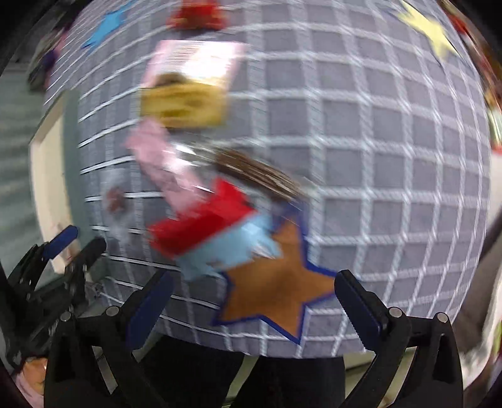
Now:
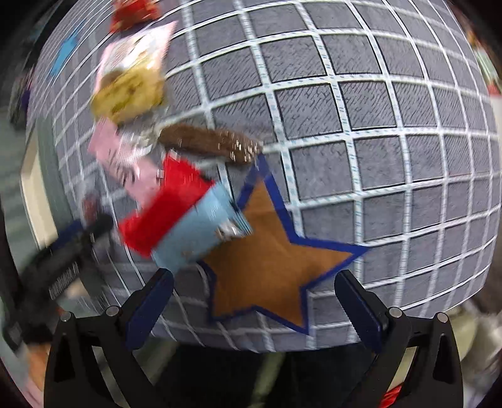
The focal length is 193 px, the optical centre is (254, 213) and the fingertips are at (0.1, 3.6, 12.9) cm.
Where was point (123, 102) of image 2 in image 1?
[179, 110]
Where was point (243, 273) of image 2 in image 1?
[258, 287]
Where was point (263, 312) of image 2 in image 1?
[266, 320]
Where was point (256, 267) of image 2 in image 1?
[271, 283]
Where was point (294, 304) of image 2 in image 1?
[294, 317]
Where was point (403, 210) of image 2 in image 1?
[394, 255]
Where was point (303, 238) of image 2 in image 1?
[316, 267]
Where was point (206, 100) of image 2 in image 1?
[261, 135]
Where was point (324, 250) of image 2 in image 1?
[329, 278]
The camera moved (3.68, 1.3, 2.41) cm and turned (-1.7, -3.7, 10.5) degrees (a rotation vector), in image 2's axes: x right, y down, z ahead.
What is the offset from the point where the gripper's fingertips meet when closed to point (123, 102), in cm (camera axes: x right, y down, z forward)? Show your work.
In image 1: (179, 110)
Lens distortion: too large to triangulate
Depth: about 11.8 cm
Right of the camera: about -11.3 cm
Down from the camera: about -9.6 cm
From the fingertips = (right, down, depth) - fingertips = (-11.3, -9.6, 11.8) - (0.1, 3.6, 12.9) = (-11.4, -13.2, -1.1) cm
Is that point where the fingertips would close? no
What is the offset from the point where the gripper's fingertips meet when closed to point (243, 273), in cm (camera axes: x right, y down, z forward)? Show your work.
In image 1: (258, 287)
Lens distortion: small
With the camera's turn undone = (258, 287) rotated by (1.7, 3.7, -10.5) degrees = (283, 278)
Disparity in x = 283 - 243 = 40 px
Pixels from centre = 283 - 254 = 29 px
Depth = (focal length * move right - pixels from centre * move ahead) / disparity = (193 * 3.68 - 29 * 2.41) / 40 = (710.24 - 69.89) / 40 = 640.35 / 40 = 16.0 cm
Right of the camera: about -0.9 cm
Down from the camera: about 5.2 cm
From the fingertips = (right, down, depth) - fingertips = (-0.9, 5.2, 16.0) - (0.1, 3.6, 12.9) = (-1.0, 1.6, 3.1) cm
Is that point where the fingertips would close? no
